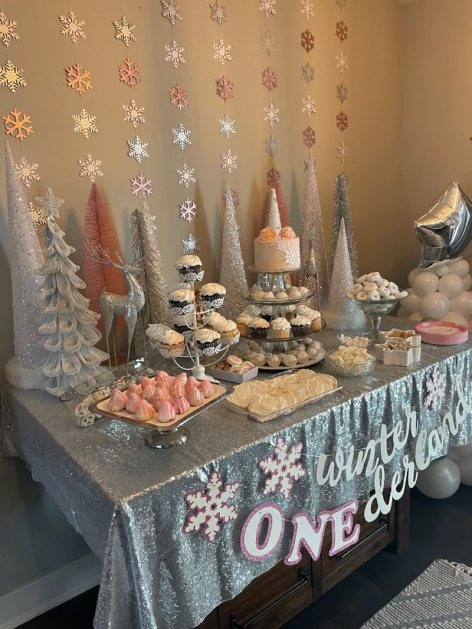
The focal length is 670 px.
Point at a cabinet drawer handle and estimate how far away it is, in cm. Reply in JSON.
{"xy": [272, 604], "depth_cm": 171.8}
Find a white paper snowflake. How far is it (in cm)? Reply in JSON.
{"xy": [211, 506], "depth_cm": 138.6}
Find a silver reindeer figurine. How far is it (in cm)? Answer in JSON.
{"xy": [118, 301], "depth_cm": 172.6}
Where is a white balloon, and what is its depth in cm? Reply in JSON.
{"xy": [440, 479], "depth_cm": 226.8}
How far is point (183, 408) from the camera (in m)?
1.383
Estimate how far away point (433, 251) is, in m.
2.252
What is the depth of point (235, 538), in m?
1.439
